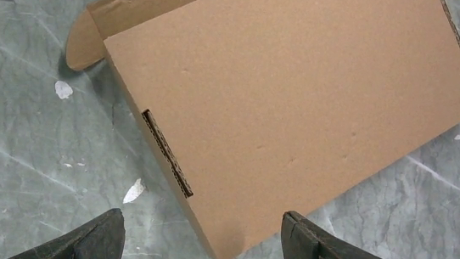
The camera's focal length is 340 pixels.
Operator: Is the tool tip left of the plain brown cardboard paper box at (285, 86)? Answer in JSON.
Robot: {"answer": true}
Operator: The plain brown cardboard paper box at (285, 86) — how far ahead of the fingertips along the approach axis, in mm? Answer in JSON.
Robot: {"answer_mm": 72}
